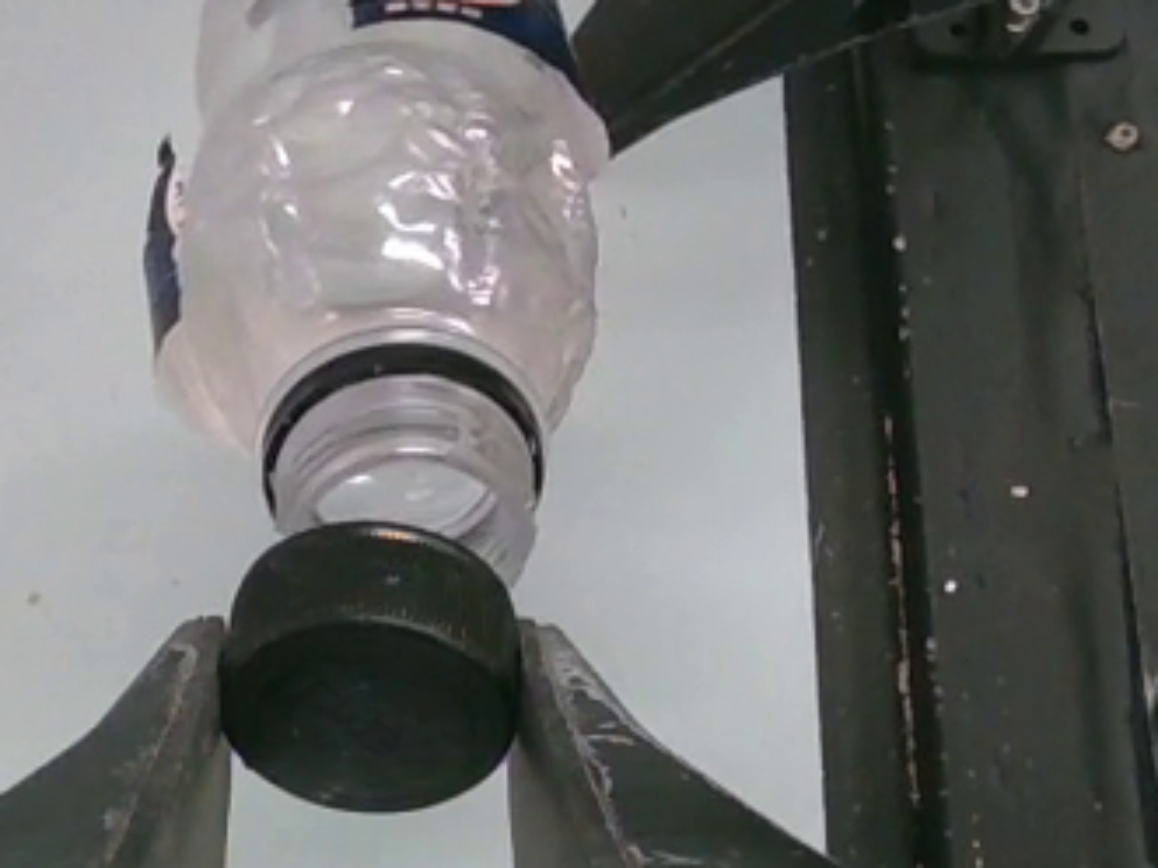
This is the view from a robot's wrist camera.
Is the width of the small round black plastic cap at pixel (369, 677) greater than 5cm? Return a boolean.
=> false
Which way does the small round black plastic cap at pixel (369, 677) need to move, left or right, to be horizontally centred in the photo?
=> right
